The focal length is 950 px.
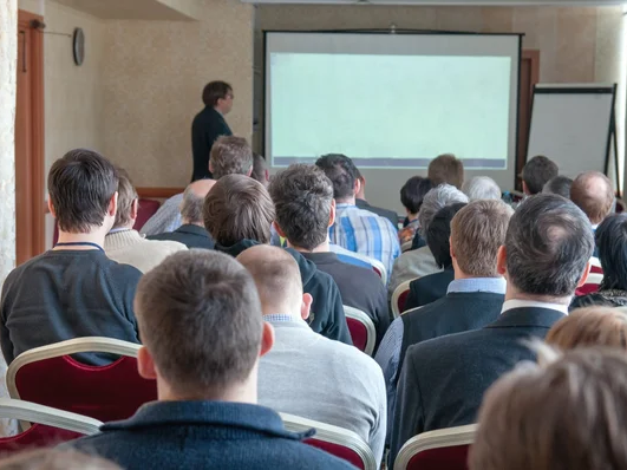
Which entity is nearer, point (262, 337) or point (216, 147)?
point (262, 337)

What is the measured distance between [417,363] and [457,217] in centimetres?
81

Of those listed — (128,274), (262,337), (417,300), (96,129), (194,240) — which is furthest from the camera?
(96,129)

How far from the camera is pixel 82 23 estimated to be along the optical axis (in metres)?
9.19

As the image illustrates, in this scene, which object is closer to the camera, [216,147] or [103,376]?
[103,376]

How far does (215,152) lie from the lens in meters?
5.06

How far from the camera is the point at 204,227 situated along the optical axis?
12.1ft

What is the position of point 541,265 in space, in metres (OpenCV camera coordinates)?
(0.52, 0.07, 2.18)

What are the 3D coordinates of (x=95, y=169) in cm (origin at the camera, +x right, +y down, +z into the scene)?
(-65, -20, 285)

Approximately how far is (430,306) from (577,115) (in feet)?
27.5

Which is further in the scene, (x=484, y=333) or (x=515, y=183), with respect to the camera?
(x=515, y=183)

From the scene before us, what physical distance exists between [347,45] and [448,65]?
1.12m

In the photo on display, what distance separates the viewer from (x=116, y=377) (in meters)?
2.04

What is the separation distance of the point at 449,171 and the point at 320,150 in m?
4.58

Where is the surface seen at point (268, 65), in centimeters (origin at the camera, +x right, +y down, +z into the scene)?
(-48, -183, 1030)

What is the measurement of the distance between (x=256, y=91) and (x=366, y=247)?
6.32 m

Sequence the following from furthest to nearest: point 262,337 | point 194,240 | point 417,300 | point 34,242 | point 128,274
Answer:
1. point 34,242
2. point 194,240
3. point 417,300
4. point 128,274
5. point 262,337

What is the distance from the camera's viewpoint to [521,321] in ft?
6.63

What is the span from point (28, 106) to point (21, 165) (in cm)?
49

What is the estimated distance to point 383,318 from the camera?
10.9 ft

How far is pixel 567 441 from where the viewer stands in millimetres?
723

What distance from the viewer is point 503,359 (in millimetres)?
1959

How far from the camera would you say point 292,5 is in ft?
35.0
